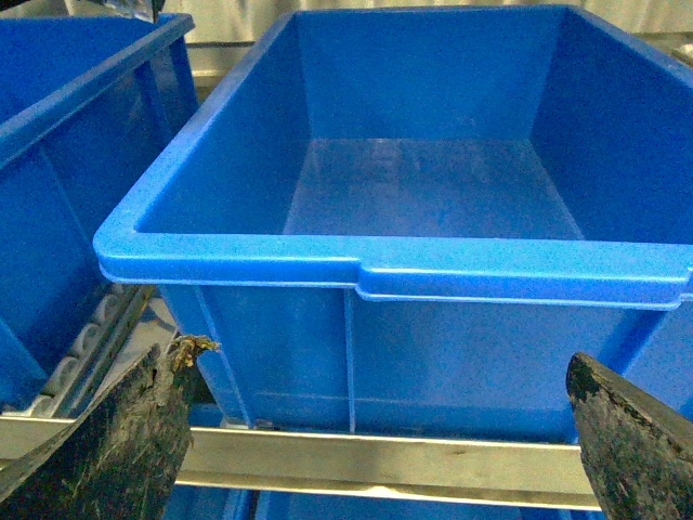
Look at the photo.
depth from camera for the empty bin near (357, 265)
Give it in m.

0.165

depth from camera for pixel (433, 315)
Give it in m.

0.192

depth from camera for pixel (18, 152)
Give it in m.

0.288

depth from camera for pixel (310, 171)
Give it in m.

0.570

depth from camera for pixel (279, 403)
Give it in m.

0.268

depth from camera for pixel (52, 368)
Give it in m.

0.346

